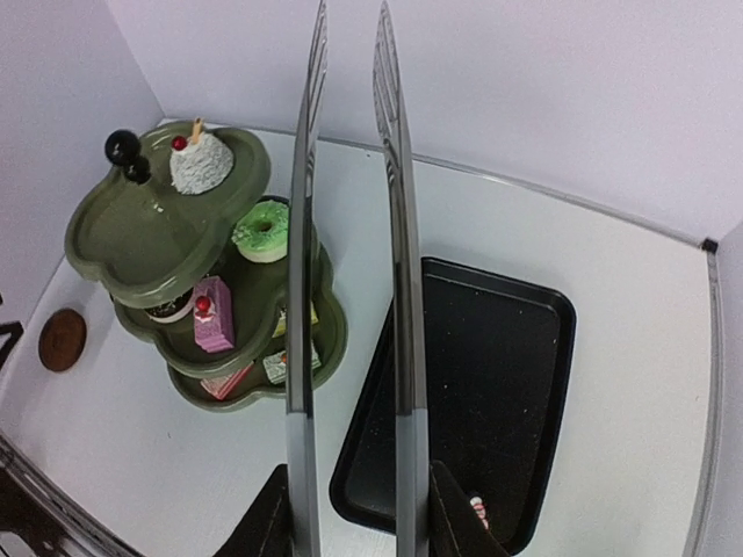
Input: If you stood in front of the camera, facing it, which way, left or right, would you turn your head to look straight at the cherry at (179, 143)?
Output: right
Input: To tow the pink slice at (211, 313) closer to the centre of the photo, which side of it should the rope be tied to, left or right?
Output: right
